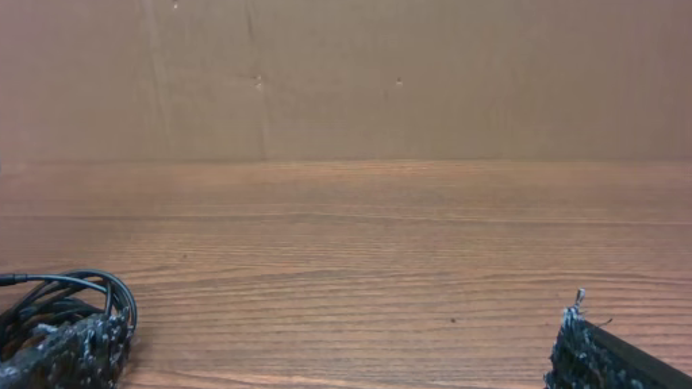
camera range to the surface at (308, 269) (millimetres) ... 414
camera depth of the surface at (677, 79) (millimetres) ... 554
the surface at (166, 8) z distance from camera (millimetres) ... 564
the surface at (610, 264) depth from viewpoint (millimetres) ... 402
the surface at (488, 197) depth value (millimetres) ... 522
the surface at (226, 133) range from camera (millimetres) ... 637
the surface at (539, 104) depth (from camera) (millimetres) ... 583
